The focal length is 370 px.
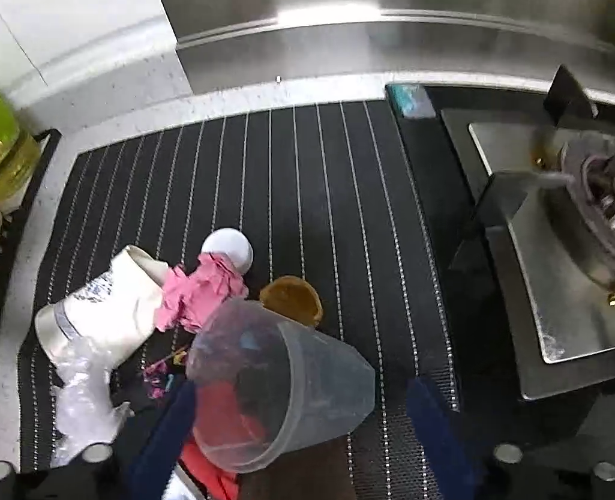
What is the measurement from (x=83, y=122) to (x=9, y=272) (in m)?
0.180

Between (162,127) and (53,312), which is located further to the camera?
(162,127)

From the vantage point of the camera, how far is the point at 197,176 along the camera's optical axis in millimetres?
277

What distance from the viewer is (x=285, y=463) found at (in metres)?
0.154

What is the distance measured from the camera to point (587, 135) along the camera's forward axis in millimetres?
207

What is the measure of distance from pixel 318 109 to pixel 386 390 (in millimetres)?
229

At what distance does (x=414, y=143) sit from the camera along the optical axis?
26.6cm

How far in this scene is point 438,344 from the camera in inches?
7.76

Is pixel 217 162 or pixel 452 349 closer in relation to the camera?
pixel 452 349

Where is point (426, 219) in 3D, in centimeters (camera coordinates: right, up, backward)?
(7.8, 2.1, -23.5)

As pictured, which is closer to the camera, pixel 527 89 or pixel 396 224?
pixel 396 224

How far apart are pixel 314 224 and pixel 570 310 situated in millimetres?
177

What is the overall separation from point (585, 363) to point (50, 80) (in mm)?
513

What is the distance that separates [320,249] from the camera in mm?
234

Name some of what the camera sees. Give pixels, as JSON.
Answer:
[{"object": "clear plastic cup", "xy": [282, 385]}]

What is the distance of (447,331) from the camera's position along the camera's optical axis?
0.200m

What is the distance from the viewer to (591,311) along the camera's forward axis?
18.2cm

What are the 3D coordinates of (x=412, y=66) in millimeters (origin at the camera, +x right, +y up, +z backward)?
(100, 178, -314)
